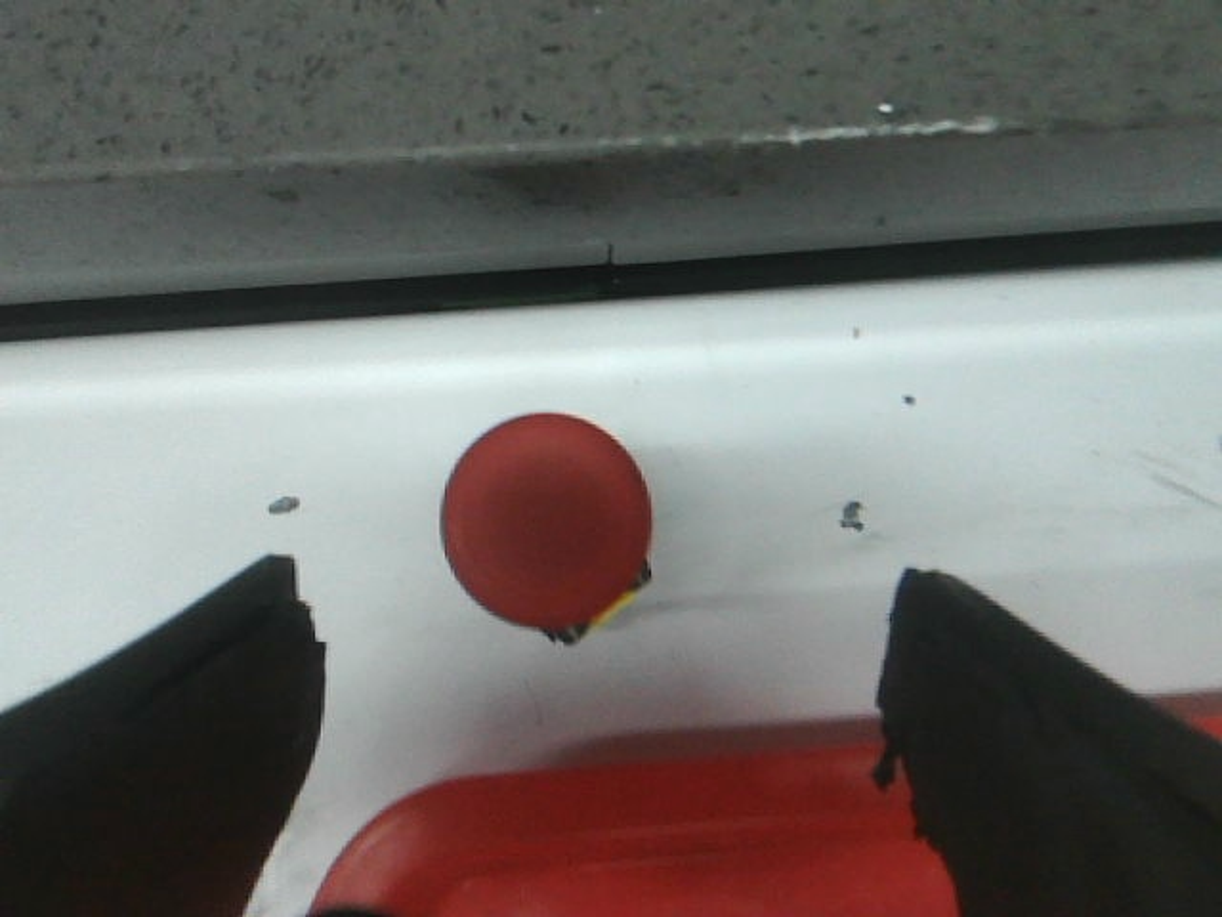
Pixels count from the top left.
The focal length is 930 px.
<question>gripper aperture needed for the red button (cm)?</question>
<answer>roughly 3.9 centimeters</answer>
